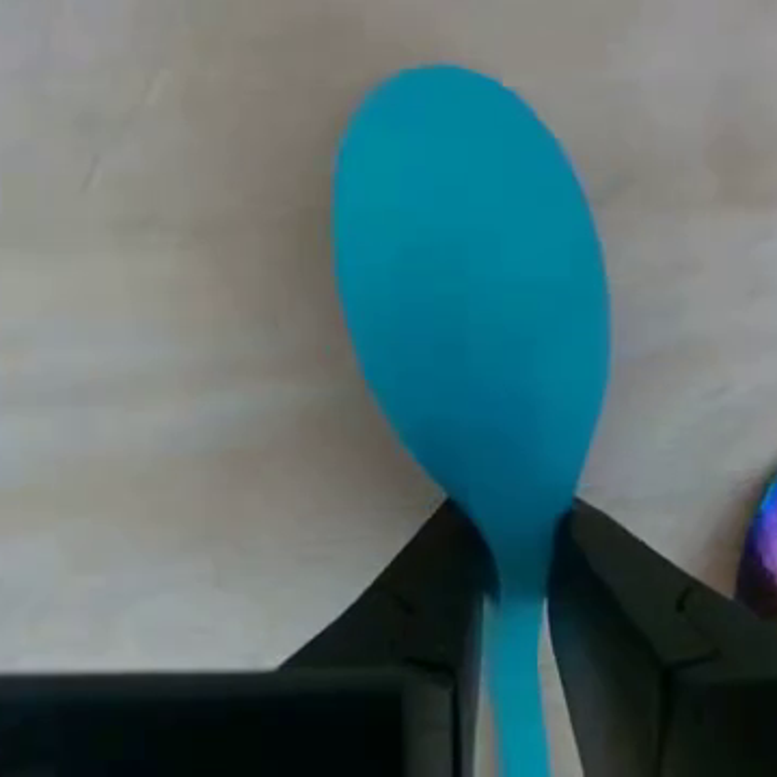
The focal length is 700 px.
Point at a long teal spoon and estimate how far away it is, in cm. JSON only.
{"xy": [465, 236], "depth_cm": 9.3}
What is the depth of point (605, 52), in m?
0.089
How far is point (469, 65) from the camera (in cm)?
8.6
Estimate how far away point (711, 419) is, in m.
0.115
